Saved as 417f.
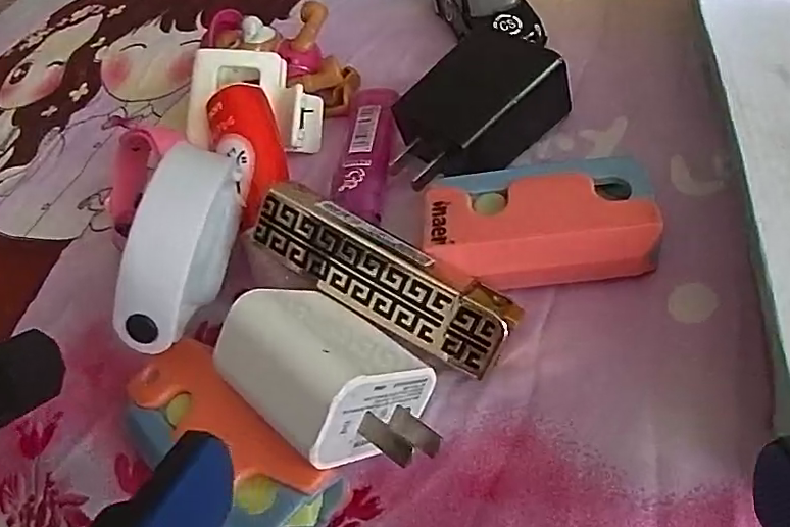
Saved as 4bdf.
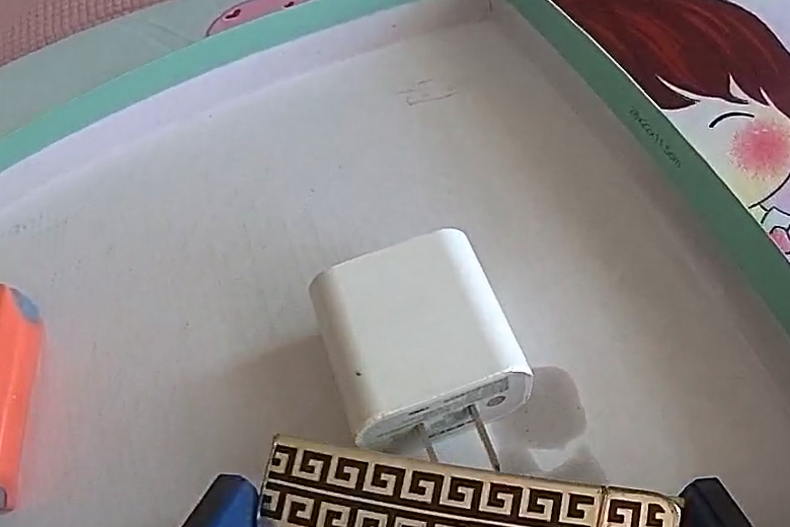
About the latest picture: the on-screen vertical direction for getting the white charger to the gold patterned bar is down
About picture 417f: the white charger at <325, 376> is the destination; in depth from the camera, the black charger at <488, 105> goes closer
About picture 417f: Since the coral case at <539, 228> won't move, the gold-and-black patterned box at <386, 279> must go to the right in the image to meet it.
